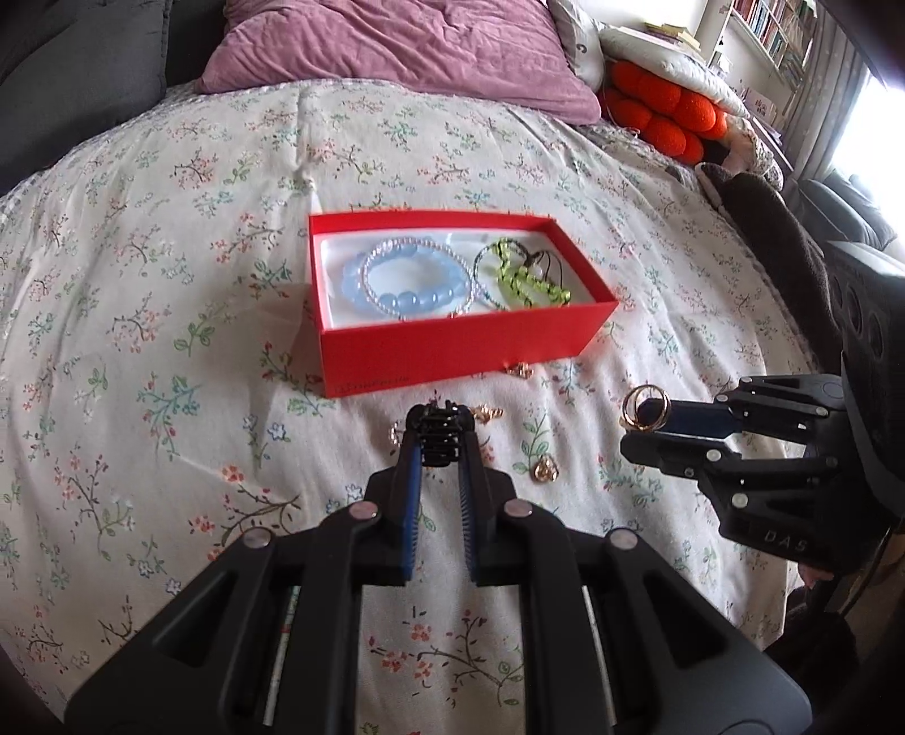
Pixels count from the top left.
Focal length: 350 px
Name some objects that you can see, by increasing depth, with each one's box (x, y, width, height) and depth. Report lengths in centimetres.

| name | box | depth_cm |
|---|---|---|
| red box | [309, 210, 309, 187] | 16.6 |
| small gold earring | [532, 453, 27, 29] | 18.6 |
| light blue bead bracelet | [341, 237, 134, 84] | 19.6 |
| orange cushion | [641, 115, 46, 42] | 62.8 |
| orange cushion | [610, 98, 43, 34] | 64.8 |
| orange cushion | [676, 131, 28, 36] | 65.1 |

